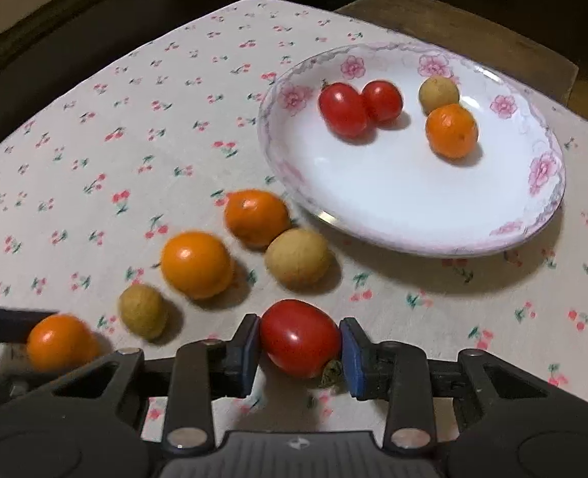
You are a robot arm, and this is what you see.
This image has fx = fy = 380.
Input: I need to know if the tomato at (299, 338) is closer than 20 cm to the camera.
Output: Yes.
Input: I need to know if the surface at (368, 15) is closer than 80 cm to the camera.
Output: Yes.
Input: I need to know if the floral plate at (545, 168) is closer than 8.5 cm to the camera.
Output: No.
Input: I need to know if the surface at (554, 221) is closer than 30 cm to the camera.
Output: Yes.
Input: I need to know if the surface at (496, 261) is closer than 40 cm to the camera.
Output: Yes.
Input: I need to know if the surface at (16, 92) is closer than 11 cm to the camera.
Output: No.
